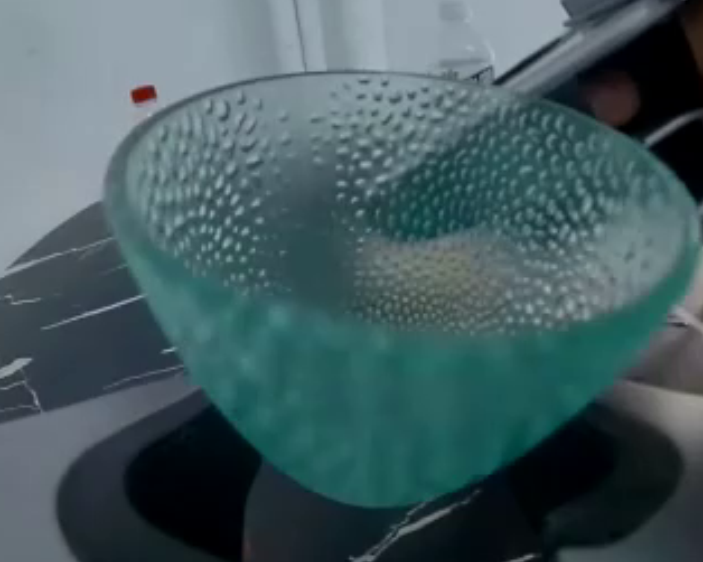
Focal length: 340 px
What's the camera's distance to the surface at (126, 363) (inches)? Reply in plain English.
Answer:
The surface at (126, 363) is at a depth of 9 in.
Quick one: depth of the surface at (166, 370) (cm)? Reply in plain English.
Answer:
Measured from the camera, the surface at (166, 370) is 22 cm away.
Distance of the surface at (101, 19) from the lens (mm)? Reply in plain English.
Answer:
From the lens, the surface at (101, 19) is about 476 mm away.
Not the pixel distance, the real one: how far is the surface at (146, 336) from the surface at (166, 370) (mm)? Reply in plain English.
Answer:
The straight-line distance between the surface at (146, 336) and the surface at (166, 370) is 44 mm.
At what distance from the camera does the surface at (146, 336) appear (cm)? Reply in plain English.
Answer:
The estimated depth of the surface at (146, 336) from the camera is 24 cm.
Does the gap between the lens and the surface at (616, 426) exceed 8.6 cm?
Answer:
no
